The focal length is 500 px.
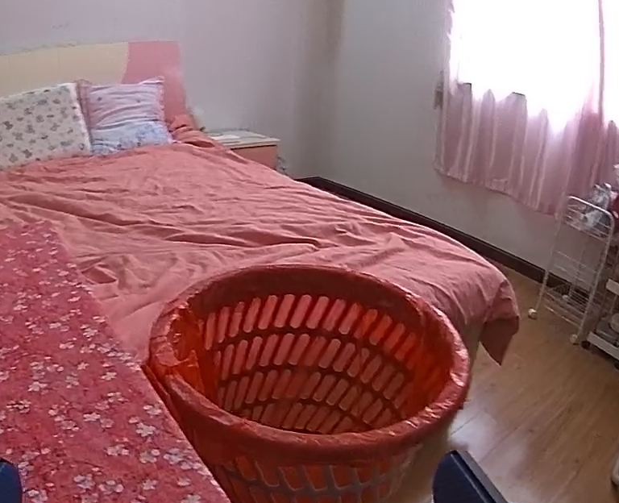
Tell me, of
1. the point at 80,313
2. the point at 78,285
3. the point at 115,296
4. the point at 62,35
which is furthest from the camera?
the point at 62,35

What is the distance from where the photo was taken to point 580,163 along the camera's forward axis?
2.016 metres

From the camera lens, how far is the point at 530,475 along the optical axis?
1.166m

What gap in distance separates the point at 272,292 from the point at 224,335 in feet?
0.228

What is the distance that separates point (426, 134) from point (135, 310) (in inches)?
91.12

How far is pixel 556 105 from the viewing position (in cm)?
210.1

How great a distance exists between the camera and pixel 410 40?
8.950ft

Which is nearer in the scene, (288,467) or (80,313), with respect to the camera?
(288,467)

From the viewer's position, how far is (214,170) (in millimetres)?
1934

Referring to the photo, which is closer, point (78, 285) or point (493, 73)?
point (78, 285)

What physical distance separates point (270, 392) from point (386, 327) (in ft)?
0.527

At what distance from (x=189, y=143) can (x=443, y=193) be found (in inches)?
56.32

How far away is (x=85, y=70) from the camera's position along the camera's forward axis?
2.170 m

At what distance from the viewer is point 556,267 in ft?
7.348

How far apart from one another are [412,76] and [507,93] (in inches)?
25.71

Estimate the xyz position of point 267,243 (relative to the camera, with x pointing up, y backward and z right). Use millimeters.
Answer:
(22, -1282, -108)

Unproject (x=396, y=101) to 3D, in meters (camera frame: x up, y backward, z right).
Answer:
(0.913, -2.901, 0.545)

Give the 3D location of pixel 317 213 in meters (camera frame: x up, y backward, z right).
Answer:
(0.116, -1.509, 0.027)

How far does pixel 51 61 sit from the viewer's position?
6.729 feet

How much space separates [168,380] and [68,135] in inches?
80.64

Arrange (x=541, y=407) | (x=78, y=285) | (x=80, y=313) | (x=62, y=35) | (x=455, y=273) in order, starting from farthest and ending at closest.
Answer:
1. (x=62, y=35)
2. (x=541, y=407)
3. (x=455, y=273)
4. (x=78, y=285)
5. (x=80, y=313)

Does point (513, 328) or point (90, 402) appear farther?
point (513, 328)

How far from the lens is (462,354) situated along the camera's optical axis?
40.2 centimetres
